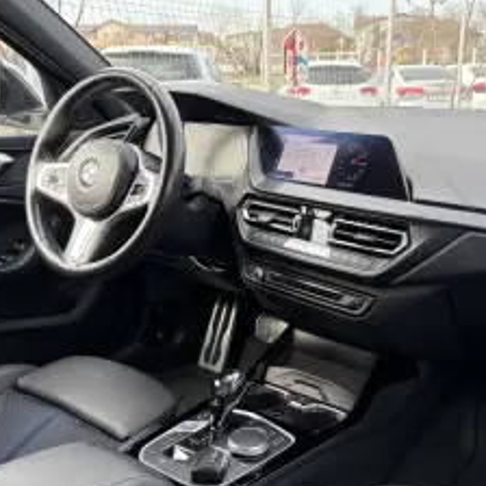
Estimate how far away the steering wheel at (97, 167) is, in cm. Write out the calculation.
Opposite edges: (105, 67), (104, 274)
True span ~ 36.5 cm
Apparent span = sqrt((105 - 104)**2 + (274 - 67)**2) = 207 px
Focal length ~ 590 px
Distance = focal length * true span / apparent span = 590 * 36.5 / 207 = 104.0 cm
